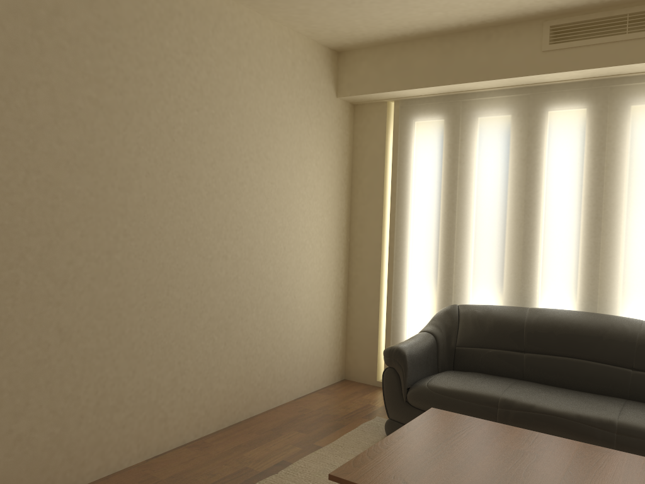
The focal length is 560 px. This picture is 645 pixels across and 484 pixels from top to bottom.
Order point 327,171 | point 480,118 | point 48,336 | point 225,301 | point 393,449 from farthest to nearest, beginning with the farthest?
point 327,171 → point 480,118 → point 225,301 → point 48,336 → point 393,449

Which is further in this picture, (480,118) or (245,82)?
(480,118)

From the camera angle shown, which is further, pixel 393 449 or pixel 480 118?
pixel 480 118

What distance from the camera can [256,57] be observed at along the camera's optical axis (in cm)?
408

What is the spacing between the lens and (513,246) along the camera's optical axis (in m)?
4.40

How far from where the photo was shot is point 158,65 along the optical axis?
3367mm

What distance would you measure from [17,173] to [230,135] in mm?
1518

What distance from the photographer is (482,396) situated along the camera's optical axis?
3.52 meters

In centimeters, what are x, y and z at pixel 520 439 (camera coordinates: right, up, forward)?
(96, -95, 270)

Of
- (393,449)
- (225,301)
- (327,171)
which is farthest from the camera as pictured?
(327,171)

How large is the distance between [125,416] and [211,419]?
0.73 m

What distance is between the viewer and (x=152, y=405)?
346cm

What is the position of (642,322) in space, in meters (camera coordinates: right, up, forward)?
(2.12, -0.53, 3.70)

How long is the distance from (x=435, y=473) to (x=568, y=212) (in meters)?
2.60

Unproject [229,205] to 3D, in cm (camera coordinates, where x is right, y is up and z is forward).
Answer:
(-65, 26, 393)

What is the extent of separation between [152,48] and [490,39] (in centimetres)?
247

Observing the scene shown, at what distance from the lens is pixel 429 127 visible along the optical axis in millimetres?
4789

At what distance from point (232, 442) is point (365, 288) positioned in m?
1.98

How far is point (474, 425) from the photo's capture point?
287 centimetres

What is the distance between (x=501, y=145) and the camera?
4444 millimetres

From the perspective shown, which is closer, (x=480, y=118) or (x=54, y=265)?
(x=54, y=265)

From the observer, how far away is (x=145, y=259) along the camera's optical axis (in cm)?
336

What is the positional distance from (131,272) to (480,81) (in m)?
2.88
